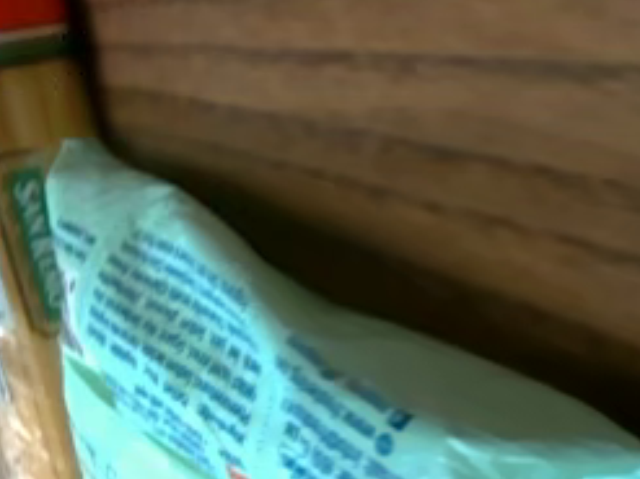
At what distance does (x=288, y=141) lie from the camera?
10.9cm

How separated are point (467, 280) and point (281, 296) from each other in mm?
22

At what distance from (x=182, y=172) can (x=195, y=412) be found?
48 millimetres

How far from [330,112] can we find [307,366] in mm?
31

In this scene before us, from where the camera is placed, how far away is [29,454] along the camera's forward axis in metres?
0.157

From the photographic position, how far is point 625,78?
6.5 centimetres

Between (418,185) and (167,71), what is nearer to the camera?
(418,185)

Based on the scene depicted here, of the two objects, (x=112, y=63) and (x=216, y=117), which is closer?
(x=216, y=117)

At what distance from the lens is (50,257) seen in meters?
0.150

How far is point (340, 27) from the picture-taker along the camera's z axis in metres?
0.094

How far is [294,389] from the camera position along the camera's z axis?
87 mm

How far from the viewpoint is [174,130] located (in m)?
0.137

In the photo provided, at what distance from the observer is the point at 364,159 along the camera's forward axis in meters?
0.097

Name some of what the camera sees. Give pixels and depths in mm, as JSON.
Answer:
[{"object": "crumpled teal packet", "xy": [288, 444], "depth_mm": 86}]

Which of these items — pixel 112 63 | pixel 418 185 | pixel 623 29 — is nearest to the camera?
pixel 623 29

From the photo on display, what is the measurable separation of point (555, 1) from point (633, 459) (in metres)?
0.038

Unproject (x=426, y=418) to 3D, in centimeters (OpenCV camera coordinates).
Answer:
(1.0, 1.6, 7.3)

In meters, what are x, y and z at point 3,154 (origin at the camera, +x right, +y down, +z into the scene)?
(-0.051, -0.014, 0.146)
